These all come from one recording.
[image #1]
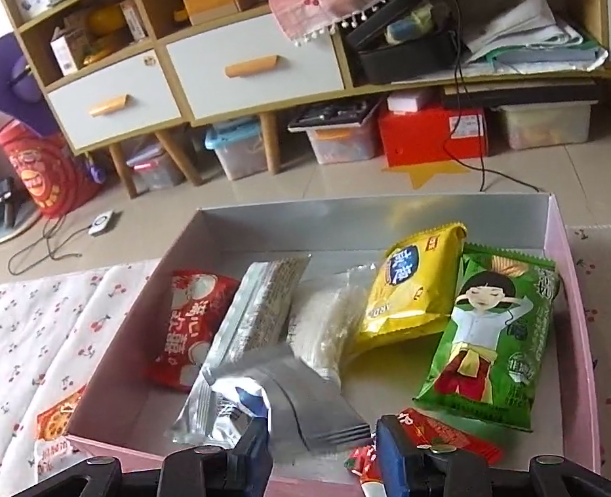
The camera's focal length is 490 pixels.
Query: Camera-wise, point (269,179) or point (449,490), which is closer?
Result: Point (449,490), it seems.
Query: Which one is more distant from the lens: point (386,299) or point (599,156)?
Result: Point (599,156) lies farther out.
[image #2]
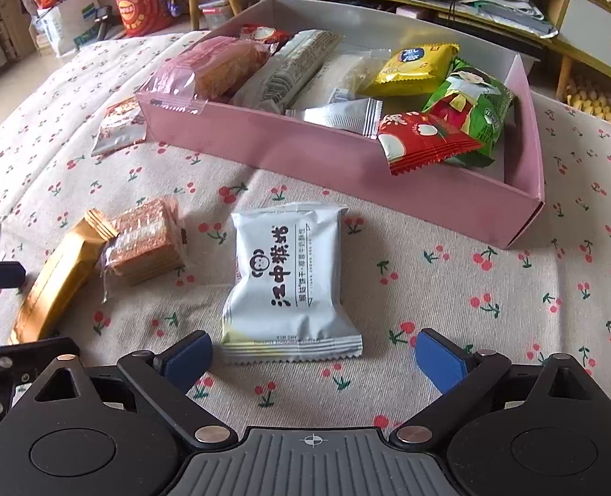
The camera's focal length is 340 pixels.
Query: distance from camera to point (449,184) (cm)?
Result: Around 15.7 cm.
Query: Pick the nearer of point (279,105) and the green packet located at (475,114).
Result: It's the green packet located at (475,114).
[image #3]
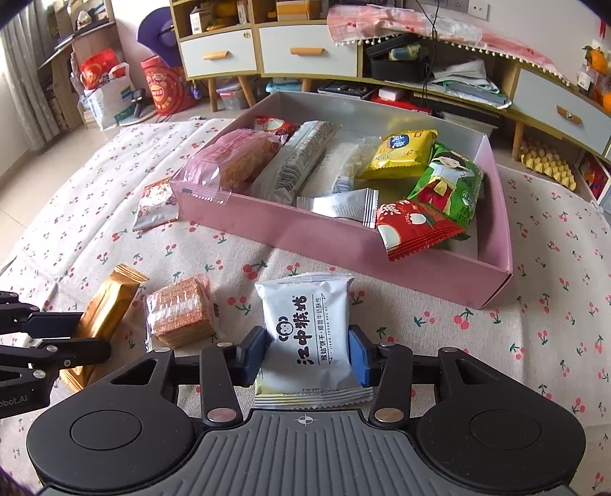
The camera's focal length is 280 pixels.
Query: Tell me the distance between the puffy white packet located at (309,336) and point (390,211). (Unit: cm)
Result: approx 8.7 cm
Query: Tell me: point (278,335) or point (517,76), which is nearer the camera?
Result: The closer one is point (278,335).
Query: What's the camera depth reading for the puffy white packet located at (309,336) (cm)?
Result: I'd estimate 13.0 cm.
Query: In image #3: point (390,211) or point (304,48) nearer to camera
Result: Point (390,211) is the nearer one.
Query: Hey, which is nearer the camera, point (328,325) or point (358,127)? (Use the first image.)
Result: Point (328,325), I think.
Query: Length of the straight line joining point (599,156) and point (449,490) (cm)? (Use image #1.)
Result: roughly 106.1 cm
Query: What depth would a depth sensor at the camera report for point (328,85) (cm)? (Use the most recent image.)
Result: 94.6 cm, roughly.
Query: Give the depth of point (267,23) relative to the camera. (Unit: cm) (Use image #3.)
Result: Roughly 73.5 cm.
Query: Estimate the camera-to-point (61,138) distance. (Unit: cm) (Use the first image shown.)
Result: Roughly 134.3 cm from the viewpoint.
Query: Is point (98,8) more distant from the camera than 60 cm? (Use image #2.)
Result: yes
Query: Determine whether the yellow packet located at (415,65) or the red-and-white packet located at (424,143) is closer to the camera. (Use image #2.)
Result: That would be the red-and-white packet.
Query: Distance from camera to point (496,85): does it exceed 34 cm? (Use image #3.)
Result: yes
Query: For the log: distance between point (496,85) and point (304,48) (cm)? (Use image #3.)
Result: About 70.3 cm, straight-line.
